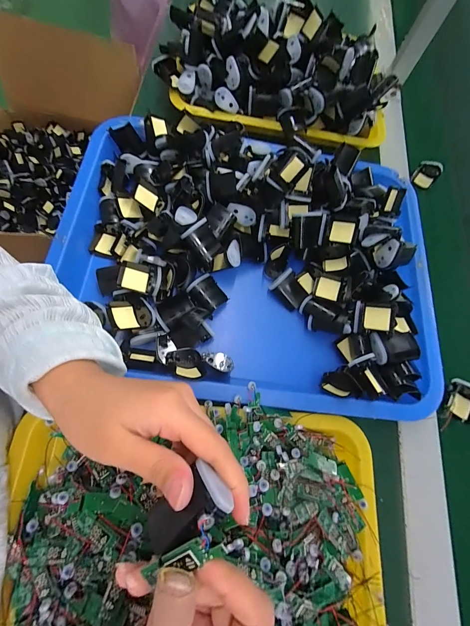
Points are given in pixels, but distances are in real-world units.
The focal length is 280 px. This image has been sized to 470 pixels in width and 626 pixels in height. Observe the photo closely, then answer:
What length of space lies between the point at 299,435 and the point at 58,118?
3.510 feet

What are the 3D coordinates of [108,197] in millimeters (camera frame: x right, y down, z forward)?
(-154, -142, 347)

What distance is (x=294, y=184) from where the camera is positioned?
321 mm

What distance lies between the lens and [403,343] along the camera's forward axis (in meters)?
0.314

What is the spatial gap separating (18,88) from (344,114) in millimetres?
1083

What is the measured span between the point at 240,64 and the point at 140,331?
1.278ft

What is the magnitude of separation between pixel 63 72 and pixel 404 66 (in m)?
0.912

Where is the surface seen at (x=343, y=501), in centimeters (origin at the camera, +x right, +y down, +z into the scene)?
(10.1, 17.5, 26.4)

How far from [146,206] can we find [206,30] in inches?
11.08

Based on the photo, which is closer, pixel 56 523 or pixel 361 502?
pixel 56 523

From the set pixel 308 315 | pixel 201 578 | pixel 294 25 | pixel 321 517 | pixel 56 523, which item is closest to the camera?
pixel 201 578

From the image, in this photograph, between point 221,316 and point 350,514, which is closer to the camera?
point 350,514

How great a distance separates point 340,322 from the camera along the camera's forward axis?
321 mm

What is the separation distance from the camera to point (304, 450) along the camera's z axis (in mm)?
270

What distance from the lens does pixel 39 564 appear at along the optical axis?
211 millimetres

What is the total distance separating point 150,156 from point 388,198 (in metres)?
0.309

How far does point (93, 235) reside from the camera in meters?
0.347

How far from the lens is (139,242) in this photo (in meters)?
0.332

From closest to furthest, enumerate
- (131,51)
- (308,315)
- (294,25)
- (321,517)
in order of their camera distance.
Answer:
(321,517) → (308,315) → (294,25) → (131,51)

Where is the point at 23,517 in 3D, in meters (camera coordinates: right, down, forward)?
(-0.176, 0.170, 0.236)

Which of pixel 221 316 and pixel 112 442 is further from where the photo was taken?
pixel 221 316

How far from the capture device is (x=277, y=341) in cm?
34.6

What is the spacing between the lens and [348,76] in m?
0.418
